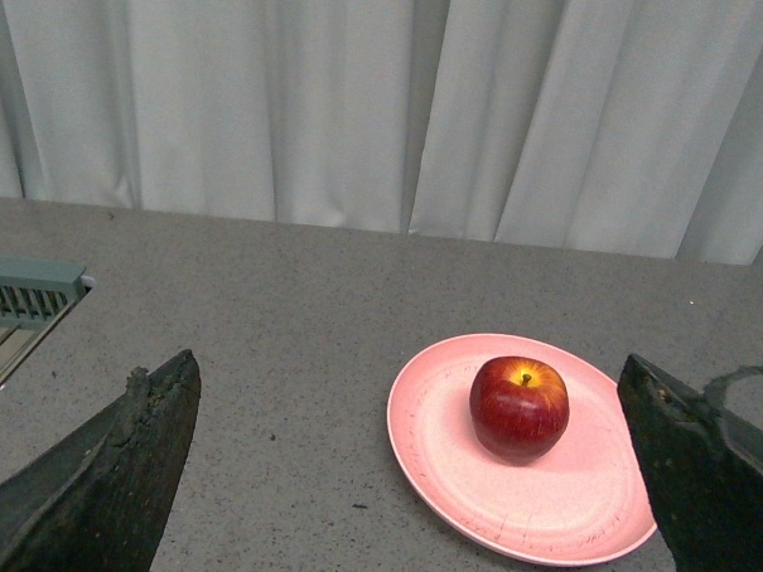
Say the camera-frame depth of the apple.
Around 38.3 cm.

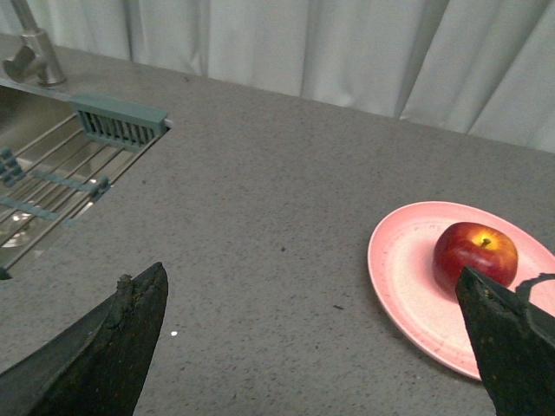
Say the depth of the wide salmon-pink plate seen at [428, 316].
Around 35.7 cm.

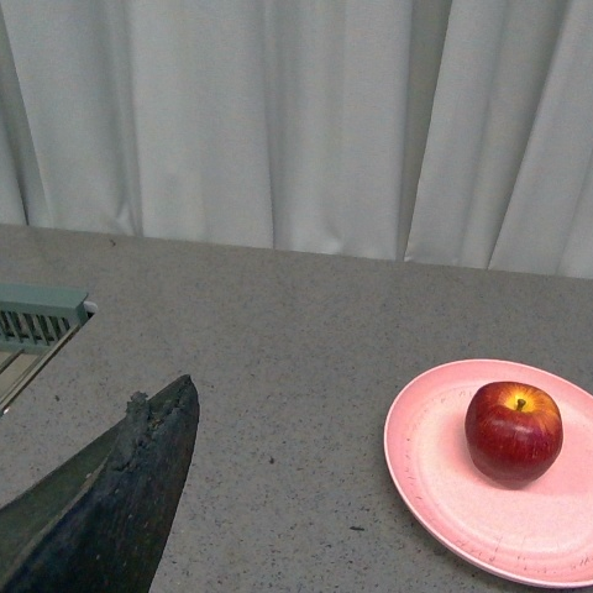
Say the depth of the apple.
Around 38.2 cm.

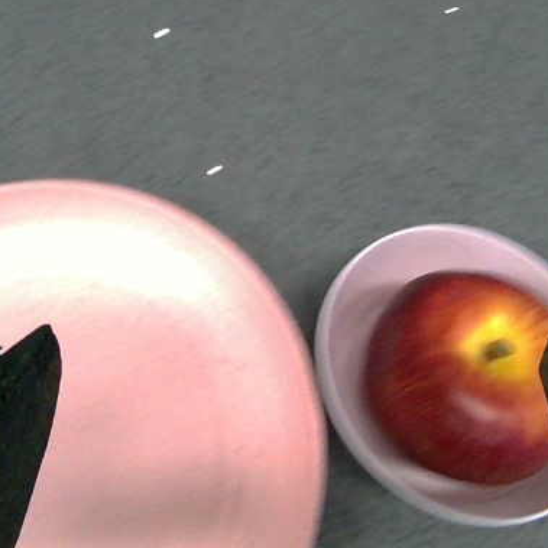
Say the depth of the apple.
Around 19.6 cm.

